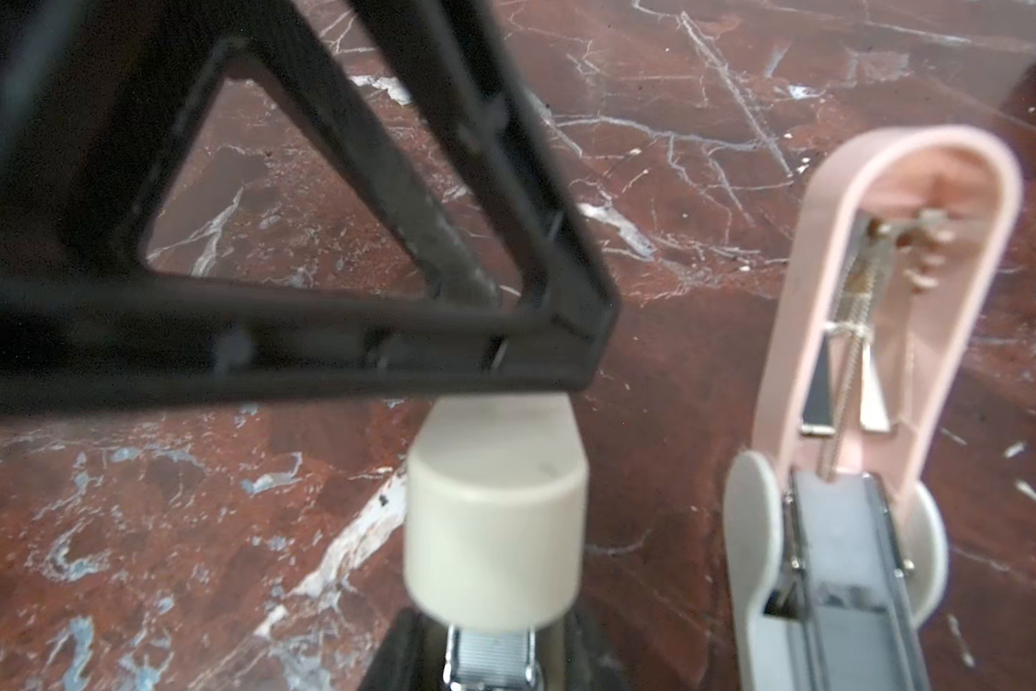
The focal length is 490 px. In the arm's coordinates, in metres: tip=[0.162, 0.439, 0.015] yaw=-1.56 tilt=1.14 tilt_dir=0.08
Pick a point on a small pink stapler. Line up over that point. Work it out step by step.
Small pink stapler: at (836, 546)
Where the gripper would land: (481, 631)
Error right in the picture ≈ 0.065 m
Error up in the picture ≈ 0.008 m
Picture right, in the arm's axes = (cos(yaw), sin(yaw)) = (cos(-1.56), sin(-1.56)) = (0.011, -1.000)
Picture up, in the arm's axes = (-sin(yaw), cos(yaw)) = (1.000, 0.011)
Move = error right * picture right + error up * picture up = 0.065 * (0.011, -1.000) + 0.008 * (1.000, 0.011) = (0.009, -0.065) m
New position = tip + move = (0.162, 0.439) + (0.009, -0.065) = (0.171, 0.374) m
Length of the move = sqrt(0.009^2 + (-0.065)^2) = 0.066 m
Already lined up (within 0.02 m)? 0.066 >= 0.02, so no
